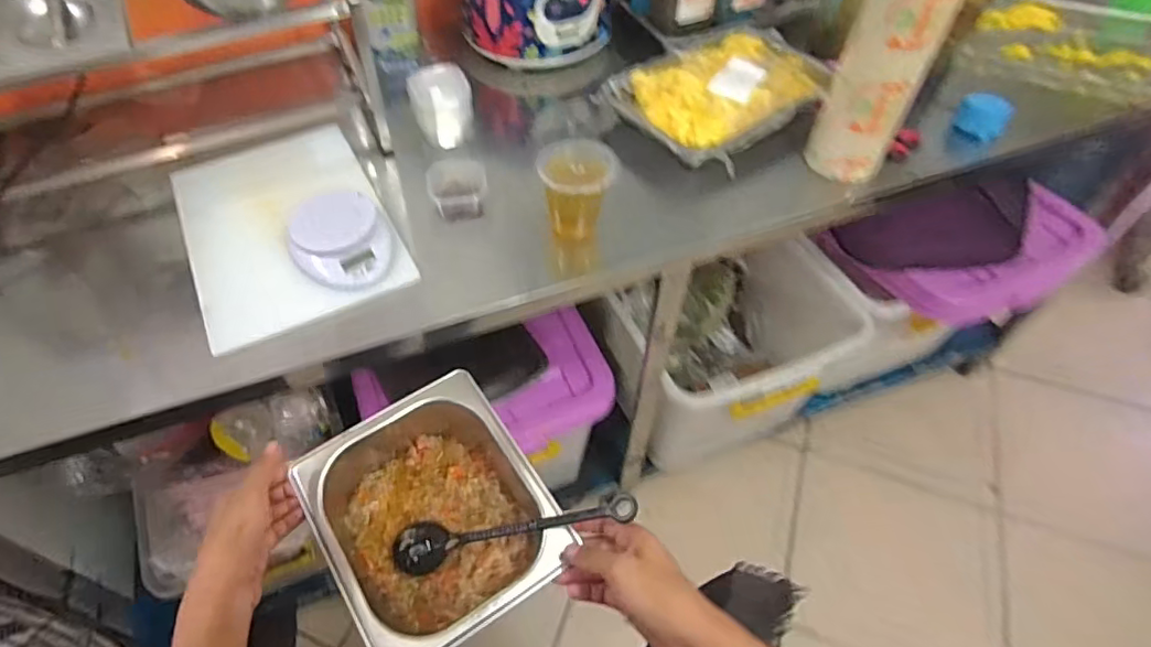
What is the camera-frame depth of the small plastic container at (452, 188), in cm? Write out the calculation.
Edge pixels: (456, 155), (456, 221)
Real size parallel to the image plane ≈ 8.8 cm
Size in pixels = 221 − 155 = 66 px
Focal length ≈ 630 px
Depth = focal length × real size / size in pixels = 630 × 8.8 / 66 = 84.0 cm
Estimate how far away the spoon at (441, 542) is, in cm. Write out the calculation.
Edge pixels: (392, 558), (632, 495)
Real size parallel to the image plane ≈ 18.6 cm
Size in pixels = √((632 − 392)² + (558 − 495)²) = 248 px
Depth = focal length × real size / size in pixels = 630 × 18.6 / 248 = 47.2 cm
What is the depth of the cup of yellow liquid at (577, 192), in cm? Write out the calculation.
Edge pixels: (575, 138), (575, 246)
Real size parallel to the image plane ≈ 13.5 cm
Size in pixels = 246 − 138 = 108 px
Depth = focal length × real size / size in pixels = 630 × 13.5 / 108 = 78.8 cm
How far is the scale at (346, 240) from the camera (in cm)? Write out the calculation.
Edge pixels: (285, 238), (393, 239)
Real size parallel to the image plane ≈ 13.3 cm
Size in pixels = √((393 − 285)² + (239 − 238)²) = 108 px
Depth = focal length × real size / size in pixels = 630 × 13.3 / 108 = 77.6 cm
